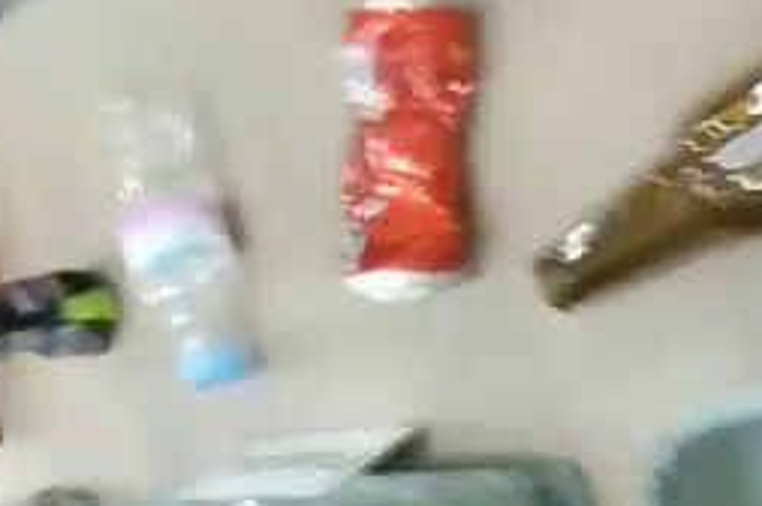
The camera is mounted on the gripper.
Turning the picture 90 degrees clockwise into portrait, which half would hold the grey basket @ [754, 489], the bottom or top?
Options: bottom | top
bottom
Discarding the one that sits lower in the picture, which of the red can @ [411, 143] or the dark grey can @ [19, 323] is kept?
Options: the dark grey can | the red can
the red can
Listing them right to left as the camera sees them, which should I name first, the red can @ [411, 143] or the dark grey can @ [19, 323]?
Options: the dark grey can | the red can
the red can
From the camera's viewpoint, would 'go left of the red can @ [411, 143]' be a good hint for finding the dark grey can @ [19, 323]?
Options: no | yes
yes
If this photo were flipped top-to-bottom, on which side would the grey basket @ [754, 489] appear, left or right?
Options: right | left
right
